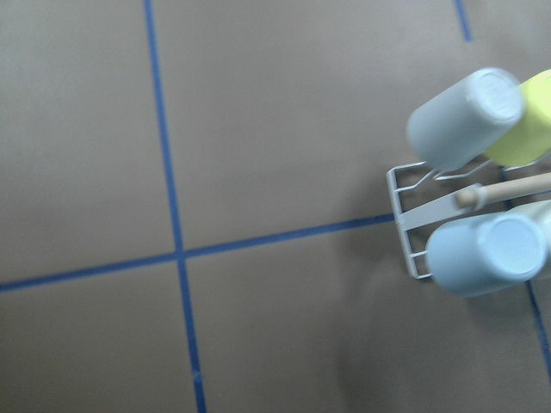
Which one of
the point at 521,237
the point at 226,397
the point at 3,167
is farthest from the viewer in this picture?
the point at 3,167

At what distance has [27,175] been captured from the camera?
479mm

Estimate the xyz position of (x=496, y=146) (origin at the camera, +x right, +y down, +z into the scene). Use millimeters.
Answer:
(217, -61, 394)

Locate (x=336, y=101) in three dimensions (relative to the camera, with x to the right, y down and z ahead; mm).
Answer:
(76, -136, 504)

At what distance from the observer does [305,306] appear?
18.29 inches

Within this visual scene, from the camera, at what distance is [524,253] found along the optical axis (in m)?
0.32

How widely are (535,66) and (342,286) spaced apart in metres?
0.38

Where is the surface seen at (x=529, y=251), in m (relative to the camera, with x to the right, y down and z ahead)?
(0.201, 0.034, 0.317)

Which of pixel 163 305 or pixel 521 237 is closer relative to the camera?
pixel 521 237

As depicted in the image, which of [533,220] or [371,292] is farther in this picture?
[371,292]

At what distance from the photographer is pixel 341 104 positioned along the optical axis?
50.3cm

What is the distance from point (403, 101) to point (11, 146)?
0.49m

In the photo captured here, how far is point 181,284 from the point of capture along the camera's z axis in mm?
465

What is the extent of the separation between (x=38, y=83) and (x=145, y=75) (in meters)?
0.13

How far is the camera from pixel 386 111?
50.3cm

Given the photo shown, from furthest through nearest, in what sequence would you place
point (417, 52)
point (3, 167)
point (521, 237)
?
point (417, 52) > point (3, 167) > point (521, 237)

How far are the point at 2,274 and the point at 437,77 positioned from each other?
0.58 meters

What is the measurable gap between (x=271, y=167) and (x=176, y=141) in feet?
0.40

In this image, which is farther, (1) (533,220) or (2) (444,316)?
(2) (444,316)

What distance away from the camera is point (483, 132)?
34.4 centimetres

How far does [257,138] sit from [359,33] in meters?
0.19

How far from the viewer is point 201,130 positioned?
0.49m

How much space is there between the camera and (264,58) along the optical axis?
509mm
